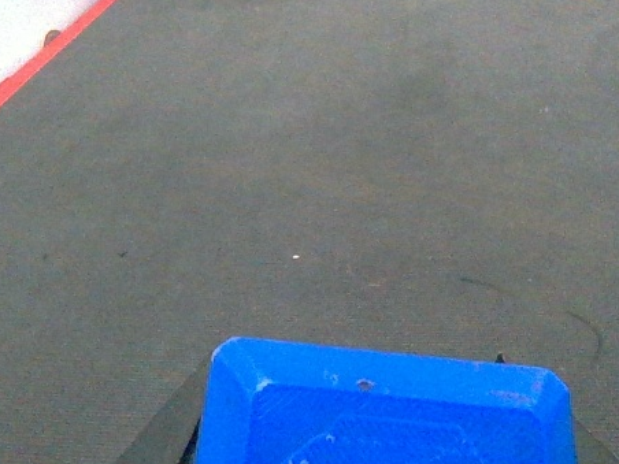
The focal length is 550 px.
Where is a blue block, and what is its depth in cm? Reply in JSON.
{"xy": [385, 437], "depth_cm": 6.6}
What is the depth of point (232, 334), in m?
0.37
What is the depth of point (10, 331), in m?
0.40
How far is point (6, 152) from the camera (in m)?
0.61
